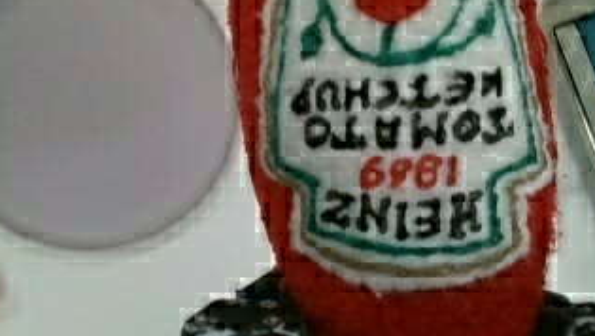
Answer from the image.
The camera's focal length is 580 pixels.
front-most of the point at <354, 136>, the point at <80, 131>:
point at <354, 136>
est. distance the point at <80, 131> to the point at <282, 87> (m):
0.403
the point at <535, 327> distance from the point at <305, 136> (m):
0.067
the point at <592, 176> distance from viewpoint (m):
0.493
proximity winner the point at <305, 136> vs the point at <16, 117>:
point at <305, 136>
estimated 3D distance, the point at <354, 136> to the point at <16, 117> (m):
0.439
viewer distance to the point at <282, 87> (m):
0.134
